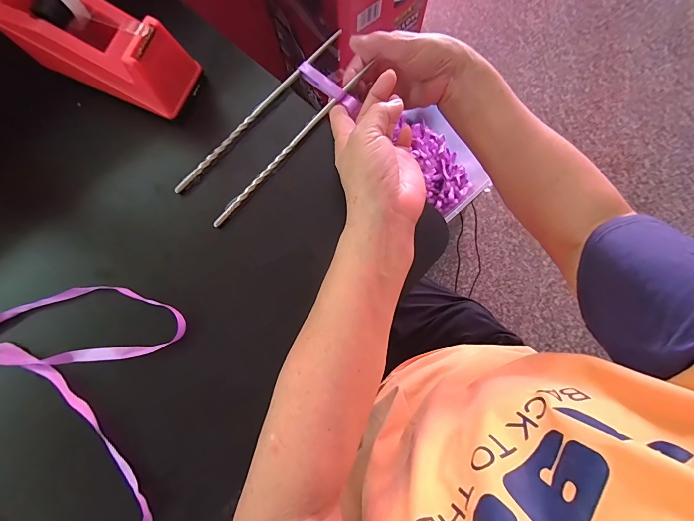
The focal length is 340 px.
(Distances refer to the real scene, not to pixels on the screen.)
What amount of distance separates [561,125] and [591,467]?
1.284 meters

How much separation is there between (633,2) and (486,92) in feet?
5.039

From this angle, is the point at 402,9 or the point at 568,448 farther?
the point at 402,9

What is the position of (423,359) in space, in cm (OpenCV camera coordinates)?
(10.9, 14.1, 48.4)

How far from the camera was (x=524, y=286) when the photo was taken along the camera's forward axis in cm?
106.6

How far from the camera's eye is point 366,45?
1.040ft

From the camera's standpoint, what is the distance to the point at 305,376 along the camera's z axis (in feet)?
0.775

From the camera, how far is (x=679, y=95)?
1.207m

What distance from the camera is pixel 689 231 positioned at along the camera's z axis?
1115 millimetres

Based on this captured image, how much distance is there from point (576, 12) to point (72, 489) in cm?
188.2

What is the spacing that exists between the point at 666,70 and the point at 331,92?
158.0 cm

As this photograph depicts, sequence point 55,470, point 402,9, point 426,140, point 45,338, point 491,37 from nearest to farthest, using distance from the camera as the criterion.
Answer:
point 45,338 < point 55,470 < point 402,9 < point 426,140 < point 491,37

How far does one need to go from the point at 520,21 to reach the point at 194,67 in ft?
4.661

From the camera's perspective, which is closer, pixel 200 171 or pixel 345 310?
pixel 345 310

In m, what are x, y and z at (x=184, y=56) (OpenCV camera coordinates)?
(-0.145, -0.182, 0.304)

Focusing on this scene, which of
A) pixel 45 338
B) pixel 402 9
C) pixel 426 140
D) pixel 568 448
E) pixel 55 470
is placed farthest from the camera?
pixel 426 140

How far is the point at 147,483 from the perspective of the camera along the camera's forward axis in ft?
0.913

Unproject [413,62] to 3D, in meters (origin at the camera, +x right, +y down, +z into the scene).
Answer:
(0.065, -0.195, 0.336)

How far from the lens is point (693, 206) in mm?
1126

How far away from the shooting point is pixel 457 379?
38.0 cm

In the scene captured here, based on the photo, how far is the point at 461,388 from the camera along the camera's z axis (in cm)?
35.6

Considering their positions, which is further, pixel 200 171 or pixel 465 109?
pixel 465 109

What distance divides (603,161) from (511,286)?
546mm
